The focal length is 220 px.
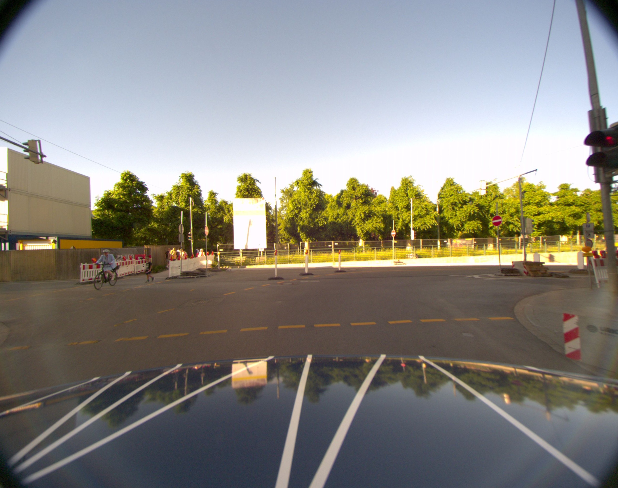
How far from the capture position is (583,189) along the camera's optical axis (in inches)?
1458

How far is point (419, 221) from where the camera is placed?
2681 centimetres

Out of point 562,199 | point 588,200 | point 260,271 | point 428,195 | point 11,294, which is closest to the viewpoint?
point 11,294

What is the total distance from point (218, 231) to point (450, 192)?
3265 centimetres

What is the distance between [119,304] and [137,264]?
10.4 meters

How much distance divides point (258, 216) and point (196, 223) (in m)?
8.48

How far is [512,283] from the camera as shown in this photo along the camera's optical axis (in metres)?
10.1

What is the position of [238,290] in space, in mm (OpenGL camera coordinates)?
(-2939, -1810, -8940)

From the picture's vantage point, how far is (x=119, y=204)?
901 inches

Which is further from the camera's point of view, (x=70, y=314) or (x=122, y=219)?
(x=122, y=219)

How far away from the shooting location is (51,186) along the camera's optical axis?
1716 cm

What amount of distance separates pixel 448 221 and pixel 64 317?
1477 inches

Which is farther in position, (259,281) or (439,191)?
(439,191)

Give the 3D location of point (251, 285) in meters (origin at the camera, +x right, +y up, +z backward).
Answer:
(-2.75, -1.82, -10.21)

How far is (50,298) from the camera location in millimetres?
8364

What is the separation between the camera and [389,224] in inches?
1174

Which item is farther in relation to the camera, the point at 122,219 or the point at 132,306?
the point at 122,219

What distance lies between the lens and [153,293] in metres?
8.71

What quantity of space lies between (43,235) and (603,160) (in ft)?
90.5

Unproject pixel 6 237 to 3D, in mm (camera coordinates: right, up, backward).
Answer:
(-20328, 573, -14500)

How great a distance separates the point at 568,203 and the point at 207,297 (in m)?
50.6

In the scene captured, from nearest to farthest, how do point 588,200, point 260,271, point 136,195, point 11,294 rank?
point 11,294 → point 260,271 → point 136,195 → point 588,200

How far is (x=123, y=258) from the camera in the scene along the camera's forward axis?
1540 centimetres
